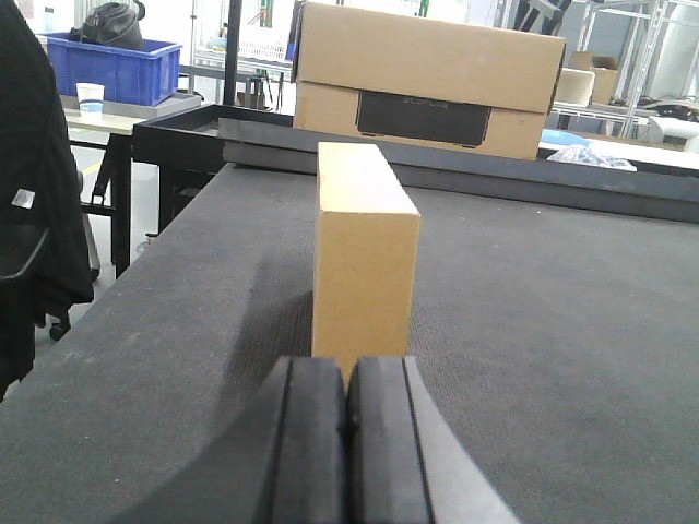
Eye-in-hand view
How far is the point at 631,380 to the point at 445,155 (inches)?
24 in
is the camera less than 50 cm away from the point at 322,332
yes
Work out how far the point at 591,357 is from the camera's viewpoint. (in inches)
19 in
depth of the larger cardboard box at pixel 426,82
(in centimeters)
97 cm
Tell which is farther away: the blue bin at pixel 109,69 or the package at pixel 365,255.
the blue bin
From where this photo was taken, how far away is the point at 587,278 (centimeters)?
67 cm
